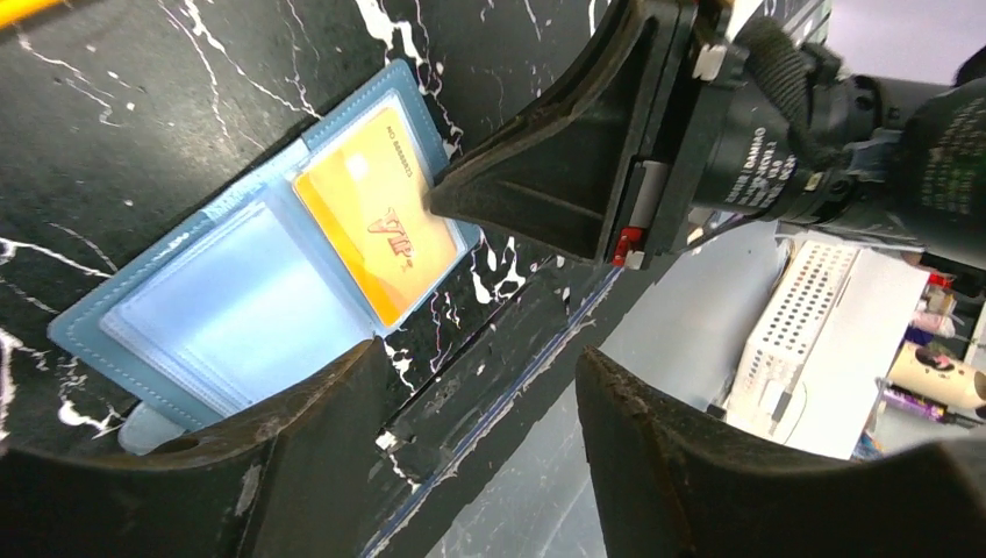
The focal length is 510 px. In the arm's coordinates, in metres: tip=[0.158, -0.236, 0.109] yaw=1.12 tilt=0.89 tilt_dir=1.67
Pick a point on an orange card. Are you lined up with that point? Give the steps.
Orange card: at (361, 188)
Spot straight below the gripper: (319, 259)
Gap right in the picture ≈ 0.023 m
Gap up in the picture ≈ 0.024 m
Picture right, in the arm's axes = (cos(yaw), sin(yaw)) = (cos(1.12), sin(1.12)) = (0.436, 0.900)
Picture up, in the arm's axes = (-sin(yaw), cos(yaw)) = (-0.900, 0.436)
Move = gap right × picture right + gap up × picture up = 0.023 × (0.436, 0.900) + 0.024 × (-0.900, 0.436) = (-0.012, 0.031) m
Goal = tip + move = (0.158, -0.236) + (-0.012, 0.031) = (0.146, -0.205) m
Length of the move = √((-0.012)² + 0.031²) = 0.033 m
Lined up (within 0.02 m)? 0.033 ≥ 0.02, so no
